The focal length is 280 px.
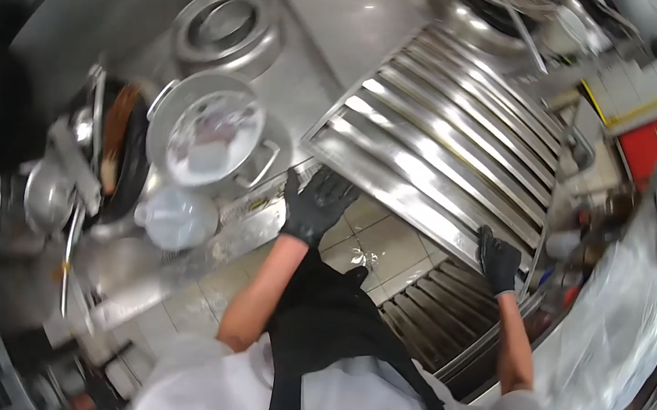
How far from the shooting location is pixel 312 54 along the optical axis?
0.766 m

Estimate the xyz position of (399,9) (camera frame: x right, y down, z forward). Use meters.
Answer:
(0.246, -0.731, 0.826)

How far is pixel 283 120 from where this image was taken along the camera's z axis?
765mm

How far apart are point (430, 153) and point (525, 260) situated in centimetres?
36.4

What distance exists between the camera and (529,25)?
0.710 meters

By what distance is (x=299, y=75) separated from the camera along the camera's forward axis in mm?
773

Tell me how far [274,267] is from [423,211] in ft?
1.045

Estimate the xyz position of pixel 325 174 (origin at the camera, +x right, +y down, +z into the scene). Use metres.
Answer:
(-0.006, -0.063, 0.581)

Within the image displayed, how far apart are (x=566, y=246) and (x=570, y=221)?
17.70 inches

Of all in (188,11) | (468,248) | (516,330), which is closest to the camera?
(516,330)

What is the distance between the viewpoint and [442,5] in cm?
78.6

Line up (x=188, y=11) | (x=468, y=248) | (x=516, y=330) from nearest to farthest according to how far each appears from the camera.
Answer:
(x=516, y=330)
(x=468, y=248)
(x=188, y=11)

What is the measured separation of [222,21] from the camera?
0.705 meters

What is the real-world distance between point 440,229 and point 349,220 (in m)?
0.945

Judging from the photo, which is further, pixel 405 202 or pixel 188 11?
pixel 188 11

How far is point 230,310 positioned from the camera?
0.422 meters

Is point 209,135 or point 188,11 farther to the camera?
point 188,11

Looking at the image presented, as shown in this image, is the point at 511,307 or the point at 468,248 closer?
the point at 511,307

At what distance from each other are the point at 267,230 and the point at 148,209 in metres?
0.304

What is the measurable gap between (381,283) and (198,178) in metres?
1.214

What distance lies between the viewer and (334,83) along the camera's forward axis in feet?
2.516

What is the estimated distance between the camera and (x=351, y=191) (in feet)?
1.904

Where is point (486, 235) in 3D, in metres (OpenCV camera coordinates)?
(0.339, 0.069, 0.531)
